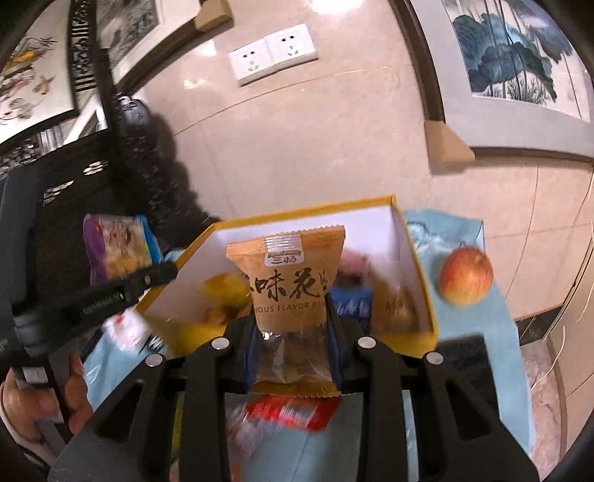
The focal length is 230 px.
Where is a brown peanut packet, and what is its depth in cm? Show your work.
Location: (289, 268)
Edge pixels: (284, 233), (298, 331)
Apparent size = √((298 - 284)² + (331 - 233)²) = 99 px
True size ≈ 4.4 cm
Depth = focal length × true size / apparent size = 230 × 4.4 / 99 = 10.2 cm
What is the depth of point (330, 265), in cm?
10.0
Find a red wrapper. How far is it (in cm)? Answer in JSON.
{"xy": [304, 414], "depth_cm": 16.8}
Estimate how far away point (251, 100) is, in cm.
39.9
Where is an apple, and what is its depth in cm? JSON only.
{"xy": [467, 271], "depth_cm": 21.1}
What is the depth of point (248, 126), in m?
0.435
